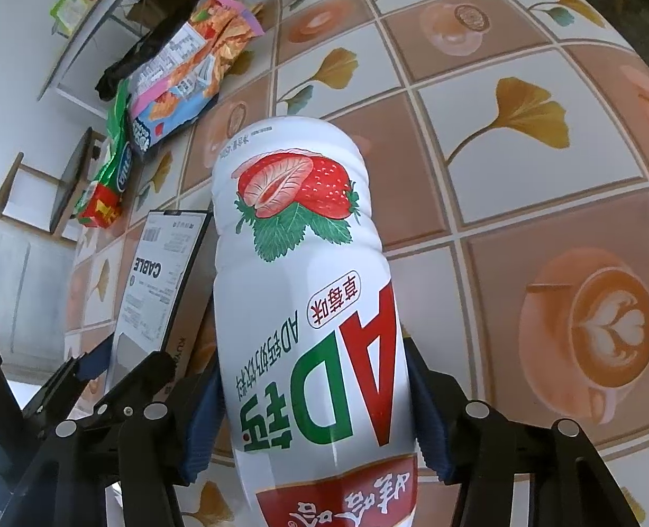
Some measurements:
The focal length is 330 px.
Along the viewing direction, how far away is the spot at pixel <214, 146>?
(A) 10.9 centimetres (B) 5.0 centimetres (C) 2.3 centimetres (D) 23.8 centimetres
(D) 23.8 centimetres
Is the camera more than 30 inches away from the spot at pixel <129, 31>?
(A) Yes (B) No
(A) Yes
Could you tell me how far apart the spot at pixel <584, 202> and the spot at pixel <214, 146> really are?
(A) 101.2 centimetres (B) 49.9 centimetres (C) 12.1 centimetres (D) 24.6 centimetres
(D) 24.6 centimetres
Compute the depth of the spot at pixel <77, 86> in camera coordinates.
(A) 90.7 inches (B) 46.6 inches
(B) 46.6 inches
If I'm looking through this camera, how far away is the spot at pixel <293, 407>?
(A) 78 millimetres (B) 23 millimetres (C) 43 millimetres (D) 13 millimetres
(A) 78 millimetres
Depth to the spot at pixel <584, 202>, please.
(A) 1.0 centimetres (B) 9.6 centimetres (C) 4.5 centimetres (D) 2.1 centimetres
(B) 9.6 centimetres
